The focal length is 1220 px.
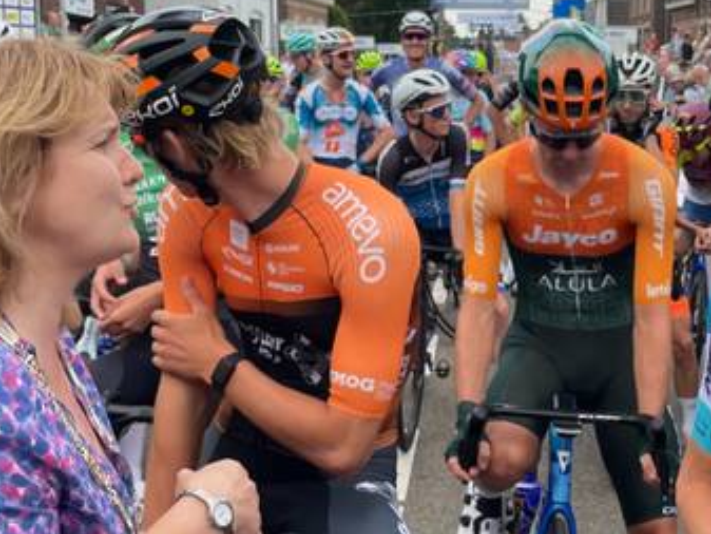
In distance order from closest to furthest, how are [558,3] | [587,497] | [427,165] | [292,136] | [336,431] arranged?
1. [336,431]
2. [292,136]
3. [587,497]
4. [427,165]
5. [558,3]

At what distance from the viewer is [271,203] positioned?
9.89ft

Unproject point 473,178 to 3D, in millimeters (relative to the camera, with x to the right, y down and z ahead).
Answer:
(434, -325, 4446)

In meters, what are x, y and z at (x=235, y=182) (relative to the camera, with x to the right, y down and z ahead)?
(-0.29, -0.21, 3.01)

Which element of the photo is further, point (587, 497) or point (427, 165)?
point (427, 165)

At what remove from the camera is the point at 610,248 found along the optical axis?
4.29 metres

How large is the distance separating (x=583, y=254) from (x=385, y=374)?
1.71 meters

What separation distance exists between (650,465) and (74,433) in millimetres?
2301

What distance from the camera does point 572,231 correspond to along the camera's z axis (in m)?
4.30

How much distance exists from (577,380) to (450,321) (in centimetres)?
578

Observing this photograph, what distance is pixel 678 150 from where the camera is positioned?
866 cm

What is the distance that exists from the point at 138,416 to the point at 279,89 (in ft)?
44.0

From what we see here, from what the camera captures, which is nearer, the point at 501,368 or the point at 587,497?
the point at 501,368

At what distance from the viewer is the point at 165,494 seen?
313 cm

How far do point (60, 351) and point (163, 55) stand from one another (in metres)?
1.02

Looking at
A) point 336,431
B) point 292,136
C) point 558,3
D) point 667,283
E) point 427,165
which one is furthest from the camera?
point 558,3

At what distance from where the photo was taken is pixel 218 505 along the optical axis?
1.80 metres

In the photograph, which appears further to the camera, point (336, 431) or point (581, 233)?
point (581, 233)

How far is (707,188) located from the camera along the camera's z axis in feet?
28.1

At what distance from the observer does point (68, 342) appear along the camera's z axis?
215 centimetres

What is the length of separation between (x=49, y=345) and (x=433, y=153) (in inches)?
278

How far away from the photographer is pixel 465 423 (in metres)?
3.60

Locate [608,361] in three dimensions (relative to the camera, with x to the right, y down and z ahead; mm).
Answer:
(922, 347, 4368)
